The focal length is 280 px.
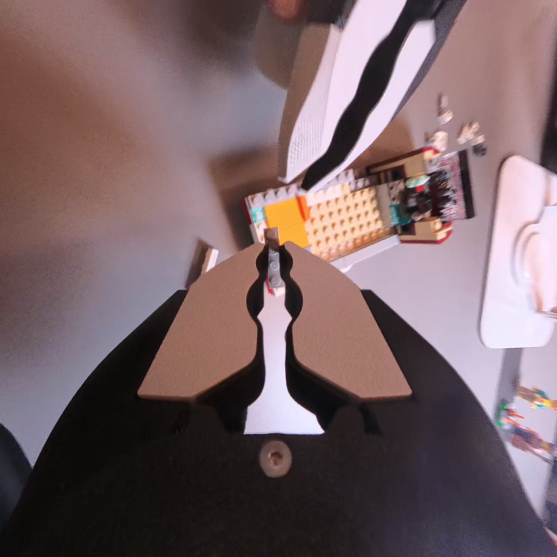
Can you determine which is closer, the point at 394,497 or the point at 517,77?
the point at 394,497

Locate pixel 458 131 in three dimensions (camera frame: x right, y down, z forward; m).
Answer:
(0.181, -0.150, 0.275)

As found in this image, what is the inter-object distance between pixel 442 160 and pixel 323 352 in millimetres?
204

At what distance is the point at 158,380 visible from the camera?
0.223 ft

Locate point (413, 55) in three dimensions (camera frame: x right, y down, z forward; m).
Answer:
(0.062, -0.103, 0.123)

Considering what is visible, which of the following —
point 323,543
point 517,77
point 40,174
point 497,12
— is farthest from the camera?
point 517,77

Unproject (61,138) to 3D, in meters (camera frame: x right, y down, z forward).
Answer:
(-0.112, -0.072, 0.137)

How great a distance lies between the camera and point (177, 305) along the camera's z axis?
0.292 feet

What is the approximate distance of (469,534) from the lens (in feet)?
0.144

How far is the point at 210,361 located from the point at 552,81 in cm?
53.3

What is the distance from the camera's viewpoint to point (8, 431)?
0.471 ft

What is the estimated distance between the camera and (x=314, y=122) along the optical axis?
0.105 m

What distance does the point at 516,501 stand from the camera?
0.166 feet

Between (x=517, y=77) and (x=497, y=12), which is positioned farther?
(x=517, y=77)

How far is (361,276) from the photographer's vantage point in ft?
0.780

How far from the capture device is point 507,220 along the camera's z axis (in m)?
0.323

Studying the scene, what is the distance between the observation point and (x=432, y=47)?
13.0 cm

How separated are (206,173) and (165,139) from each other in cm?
2.9

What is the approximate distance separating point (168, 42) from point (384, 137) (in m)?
0.174

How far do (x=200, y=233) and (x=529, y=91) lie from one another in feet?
1.410

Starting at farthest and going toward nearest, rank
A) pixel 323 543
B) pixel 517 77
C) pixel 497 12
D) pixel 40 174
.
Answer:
1. pixel 517 77
2. pixel 497 12
3. pixel 40 174
4. pixel 323 543

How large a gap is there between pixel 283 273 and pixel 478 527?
93mm

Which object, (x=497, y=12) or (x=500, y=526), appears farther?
(x=497, y=12)
